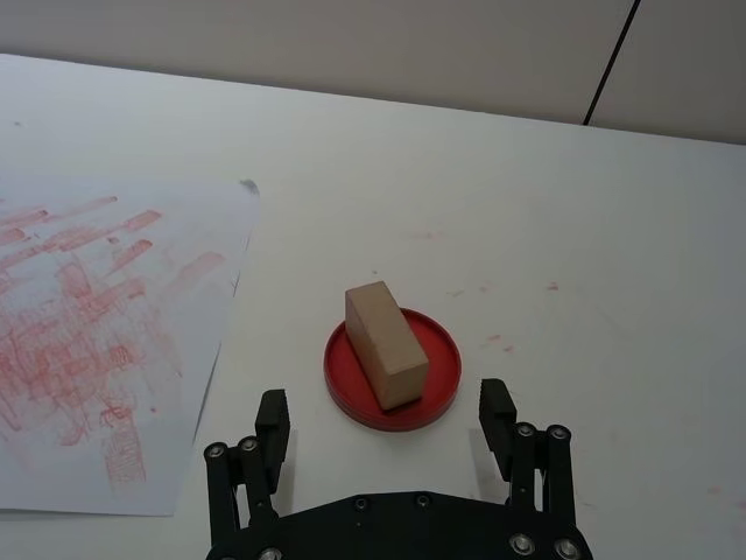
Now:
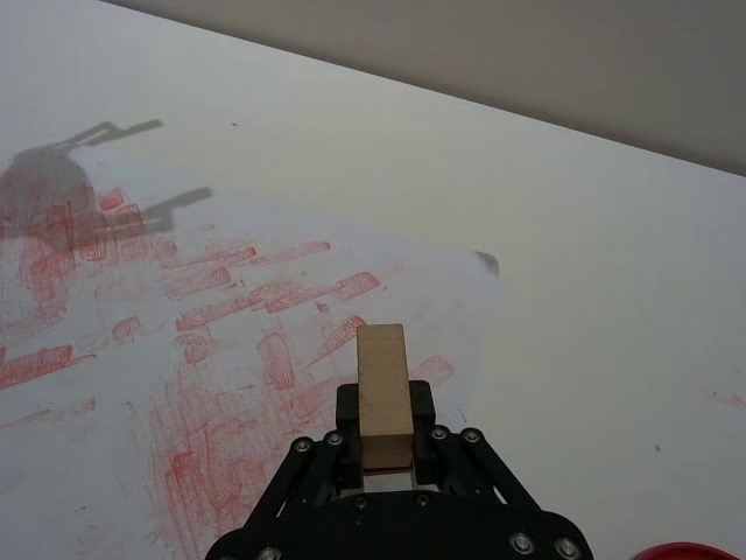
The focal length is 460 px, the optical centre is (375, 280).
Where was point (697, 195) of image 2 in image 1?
[413, 124]
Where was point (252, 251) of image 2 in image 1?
[43, 213]
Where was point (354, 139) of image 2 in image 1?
[134, 123]
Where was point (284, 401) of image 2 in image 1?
[83, 304]
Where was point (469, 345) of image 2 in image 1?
[236, 241]
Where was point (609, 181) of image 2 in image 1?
[347, 124]
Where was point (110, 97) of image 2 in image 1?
out of view
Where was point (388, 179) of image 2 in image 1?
[165, 146]
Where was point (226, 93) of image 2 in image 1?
[3, 104]
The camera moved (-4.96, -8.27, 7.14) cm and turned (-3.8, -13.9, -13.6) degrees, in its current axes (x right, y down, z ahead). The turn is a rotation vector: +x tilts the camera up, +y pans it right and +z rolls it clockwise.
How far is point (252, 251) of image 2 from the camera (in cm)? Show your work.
Same point in image 1: (43, 213)
Lens distortion: small
Without the rotation = (43, 213) rotated by (3.8, 13.9, 13.6) degrees = (210, 136)
Shift in y = 136 - 251 = -115 px
Pixels from centre = 136 - 280 = -144 px
Depth = (focal length * move down - pixels from centre * move ahead) / shift = (460 * (-8.27) - (-144) * 7.14) / (-115) = (-3804.2 - (-1028.16)) / (-115) = -2776.04 / (-115) = 24.1 cm
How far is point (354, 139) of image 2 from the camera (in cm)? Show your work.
Same point in image 1: (134, 123)
Lens distortion: small
Without the rotation = (134, 123) rotated by (3.8, 13.9, 13.6) degrees = (300, 65)
Shift in y = 65 - 139 = -74 px
Pixels from centre = 65 - 280 = -215 px
Depth = (focal length * move down - pixels from centre * move ahead) / shift = (460 * (-8.27) - (-215) * 7.14) / (-74) = (-3804.2 - (-1535.1)) / (-74) = -2269.1 / (-74) = 30.7 cm
